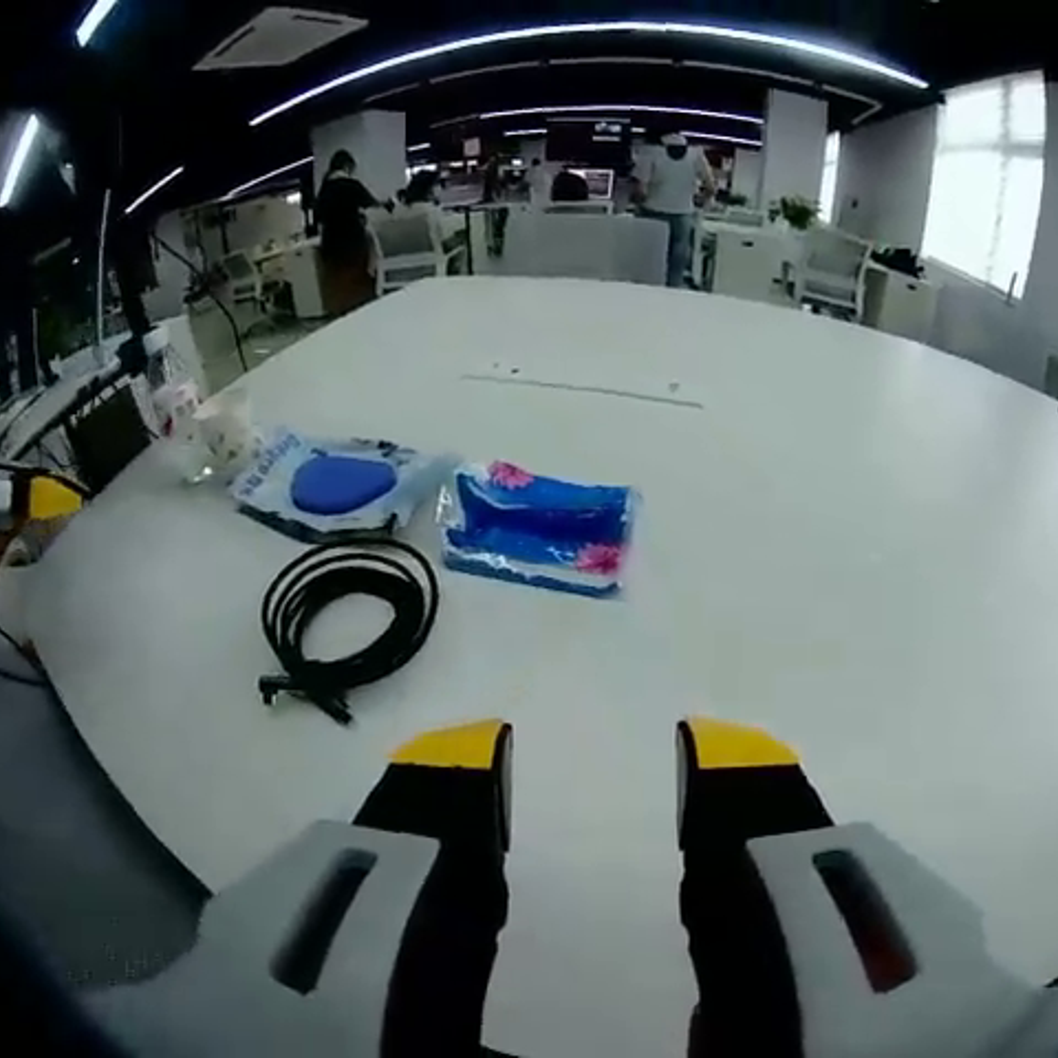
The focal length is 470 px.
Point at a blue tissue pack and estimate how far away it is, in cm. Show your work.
Position in the image: (523, 527)
Edges: (439, 508), (627, 545)
Size in the image = sqrt((627 - 439)**2 + (545 - 508)**2) = 192 px
Actual size ~ 13.8 cm
Depth = focal length * actual size / size in the image = 470 * 13.8 / 192 = 33.8 cm
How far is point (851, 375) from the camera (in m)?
0.62
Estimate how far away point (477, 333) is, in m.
0.69
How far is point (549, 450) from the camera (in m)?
0.42
